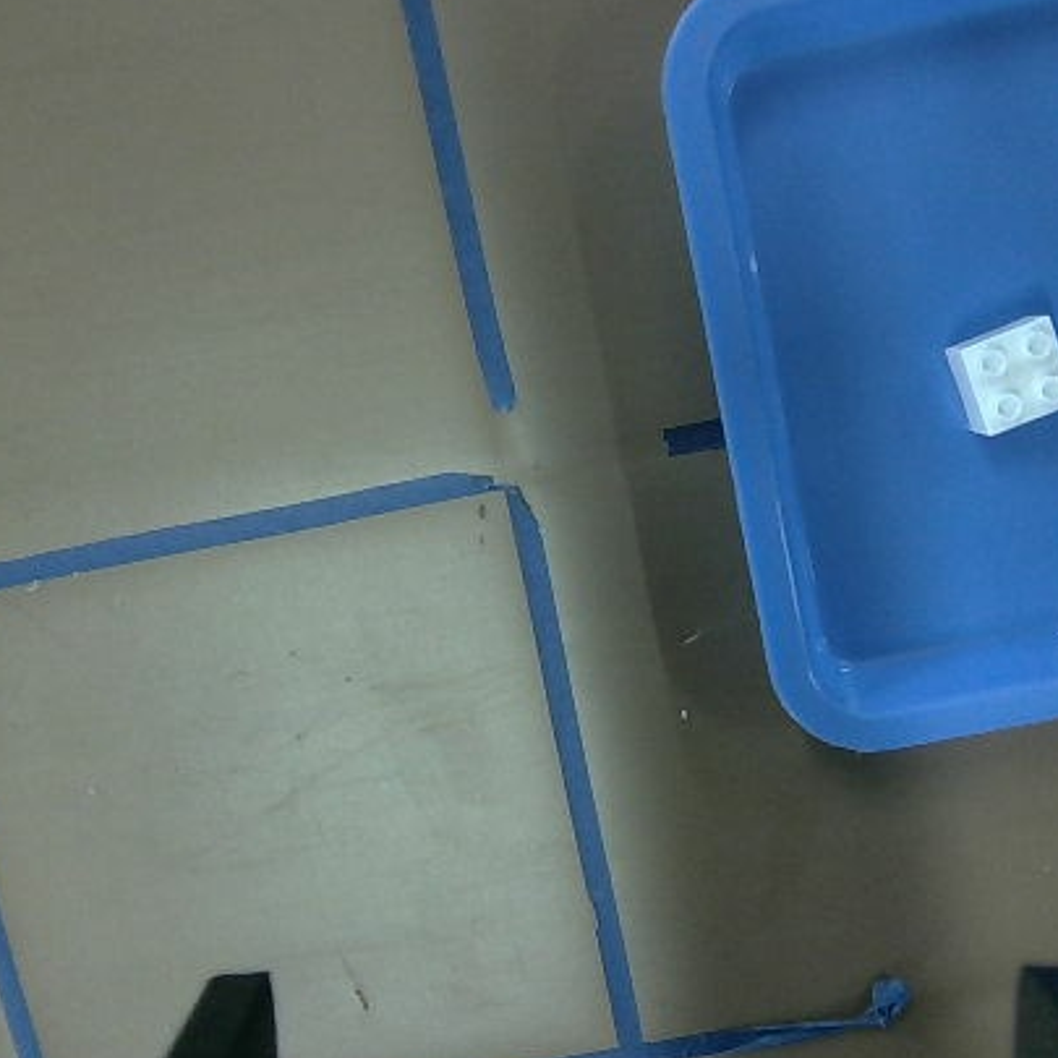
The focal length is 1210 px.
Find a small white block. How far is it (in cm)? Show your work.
Pixel: (1012, 380)
Edges: (994, 329), (1028, 422)
Size in pixels = √((1028 - 994)² + (422 - 329)²) = 99 px
Physical size ≈ 3.4 cm
Distance = focal length · physical size / size in pixels = 1210 · 3.4 / 99 = 41.6 cm
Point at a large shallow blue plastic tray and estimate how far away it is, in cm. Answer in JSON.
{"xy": [949, 131], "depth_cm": 41.6}
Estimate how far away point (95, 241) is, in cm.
43.1
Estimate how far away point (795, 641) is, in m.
0.42
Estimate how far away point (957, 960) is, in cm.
47.4
